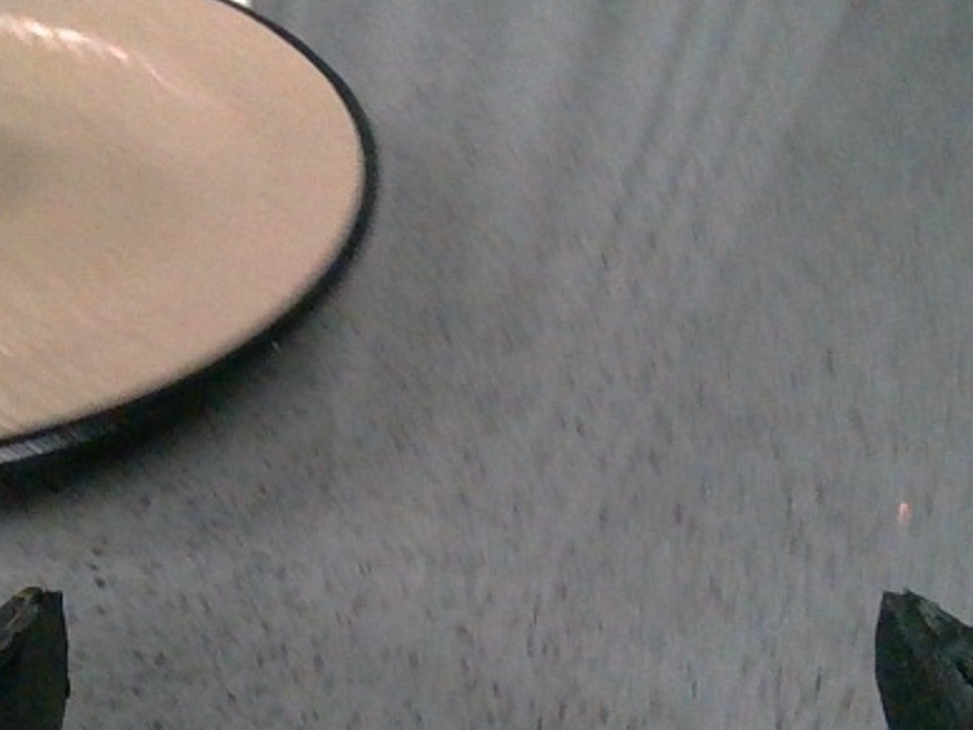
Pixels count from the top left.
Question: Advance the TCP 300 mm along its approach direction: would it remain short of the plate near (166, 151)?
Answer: Nope.

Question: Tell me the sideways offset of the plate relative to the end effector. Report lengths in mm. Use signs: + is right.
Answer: -63

